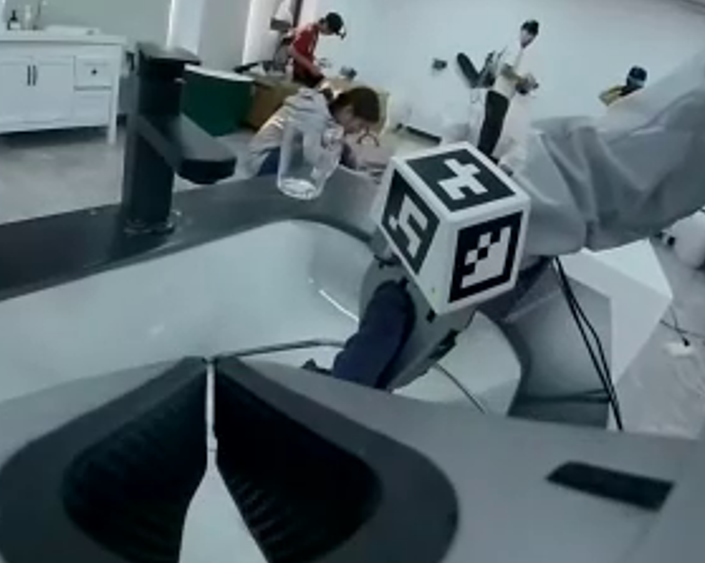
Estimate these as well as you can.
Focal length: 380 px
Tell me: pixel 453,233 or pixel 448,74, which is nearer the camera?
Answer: pixel 453,233
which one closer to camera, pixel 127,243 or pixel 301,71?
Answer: pixel 127,243
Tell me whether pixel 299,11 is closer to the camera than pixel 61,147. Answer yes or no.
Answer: no
